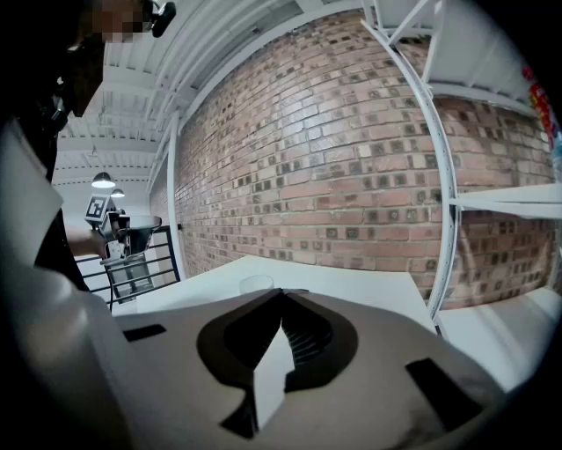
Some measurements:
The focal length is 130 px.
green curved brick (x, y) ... not in this picture
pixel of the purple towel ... no purple towel in this image
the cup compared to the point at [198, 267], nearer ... the cup
